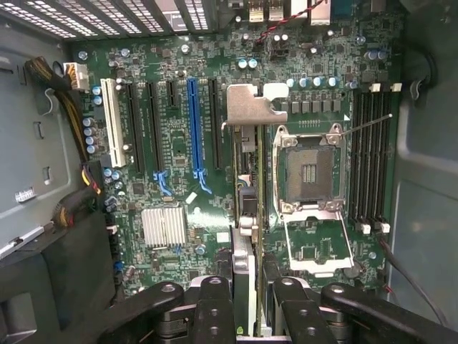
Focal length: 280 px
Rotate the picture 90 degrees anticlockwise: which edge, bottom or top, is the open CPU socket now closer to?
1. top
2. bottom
1. top
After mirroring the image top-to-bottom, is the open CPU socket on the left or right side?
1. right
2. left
1. right
